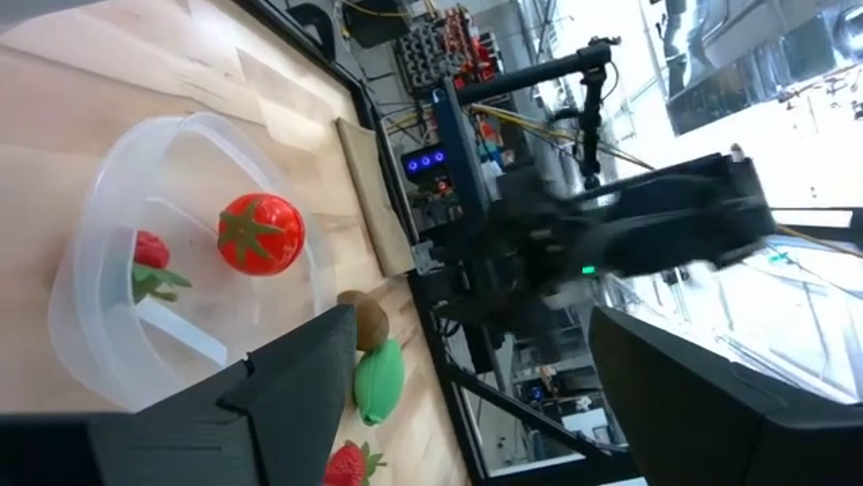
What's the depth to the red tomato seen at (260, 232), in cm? The camera is 25.7 centimeters from the red tomato seen at (260, 232).
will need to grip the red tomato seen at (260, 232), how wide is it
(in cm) My estimate is 4.9 centimeters.
